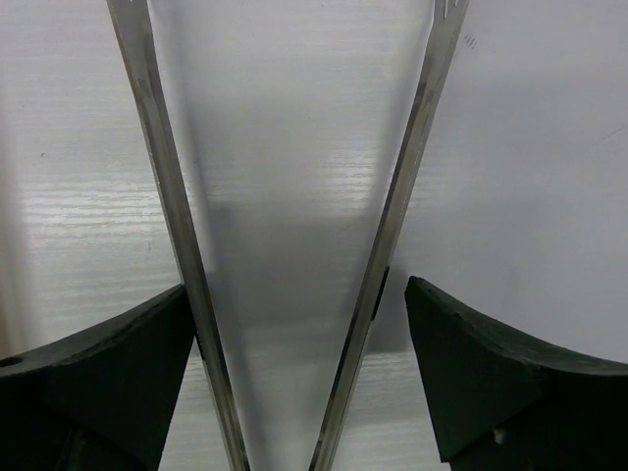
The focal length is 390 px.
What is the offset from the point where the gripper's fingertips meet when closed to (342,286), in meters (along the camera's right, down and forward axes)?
(0.016, 0.000, 0.005)

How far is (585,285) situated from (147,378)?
0.557ft

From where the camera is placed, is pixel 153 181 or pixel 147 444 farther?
pixel 153 181

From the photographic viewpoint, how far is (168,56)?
5.44 inches

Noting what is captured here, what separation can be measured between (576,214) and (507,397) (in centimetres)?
11.7

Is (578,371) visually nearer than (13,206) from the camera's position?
Yes

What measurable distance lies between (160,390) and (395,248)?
96 mm

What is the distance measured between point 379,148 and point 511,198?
5.7cm

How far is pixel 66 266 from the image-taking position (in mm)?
146

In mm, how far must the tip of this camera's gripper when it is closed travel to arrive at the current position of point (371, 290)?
28

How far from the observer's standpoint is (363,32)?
0.14 metres

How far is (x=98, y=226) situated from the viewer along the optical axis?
14.5cm

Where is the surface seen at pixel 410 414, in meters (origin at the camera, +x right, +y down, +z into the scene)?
(0.040, 0.075, 0.164)

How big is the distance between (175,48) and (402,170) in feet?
0.31

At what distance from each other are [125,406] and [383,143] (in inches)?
4.67

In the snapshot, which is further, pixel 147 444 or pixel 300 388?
pixel 300 388

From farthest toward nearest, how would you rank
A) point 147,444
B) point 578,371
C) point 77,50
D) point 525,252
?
point 525,252 > point 77,50 > point 147,444 > point 578,371

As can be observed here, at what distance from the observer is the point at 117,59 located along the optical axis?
0.14 m

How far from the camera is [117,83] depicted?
13.8 centimetres

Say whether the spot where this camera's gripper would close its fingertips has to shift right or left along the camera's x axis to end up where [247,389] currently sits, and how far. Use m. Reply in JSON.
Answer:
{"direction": "left", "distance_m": 0.023}

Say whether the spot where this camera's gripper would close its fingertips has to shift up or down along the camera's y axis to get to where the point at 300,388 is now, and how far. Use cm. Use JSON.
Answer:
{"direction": "down", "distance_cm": 4.2}

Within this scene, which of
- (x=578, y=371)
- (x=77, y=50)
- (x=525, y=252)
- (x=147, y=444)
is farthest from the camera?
(x=525, y=252)

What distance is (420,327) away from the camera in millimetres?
133

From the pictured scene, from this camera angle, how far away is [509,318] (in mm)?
161

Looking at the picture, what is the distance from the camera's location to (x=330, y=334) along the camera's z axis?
0.16m

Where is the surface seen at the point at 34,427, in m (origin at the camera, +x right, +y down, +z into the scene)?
(-0.047, 0.031, 0.064)

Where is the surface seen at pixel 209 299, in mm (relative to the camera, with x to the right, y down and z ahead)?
(-42, 24, 151)
